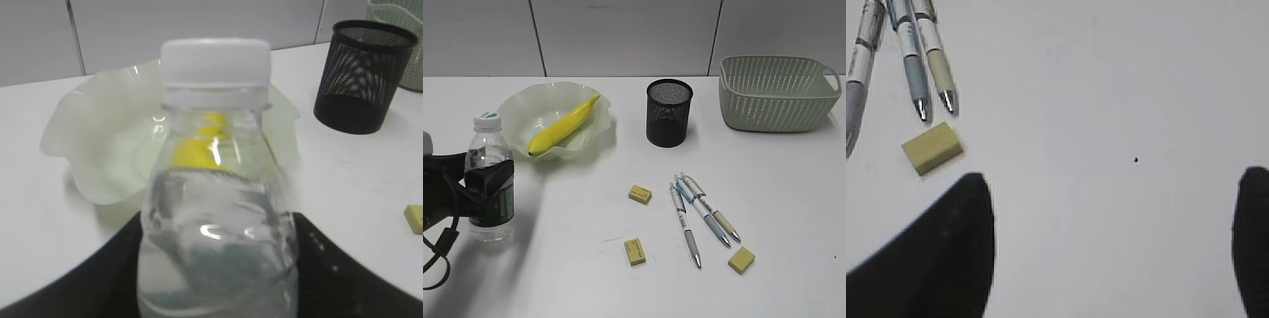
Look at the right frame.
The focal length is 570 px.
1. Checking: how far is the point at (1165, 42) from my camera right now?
Approximately 15.3 inches
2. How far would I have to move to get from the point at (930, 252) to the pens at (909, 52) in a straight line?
Approximately 13.1 inches
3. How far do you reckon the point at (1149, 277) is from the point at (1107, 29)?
Approximately 7.0 inches
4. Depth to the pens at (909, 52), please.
Approximately 15.8 inches
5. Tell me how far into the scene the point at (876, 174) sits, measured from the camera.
Approximately 14.4 inches
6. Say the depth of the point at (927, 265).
Approximately 3.4 inches
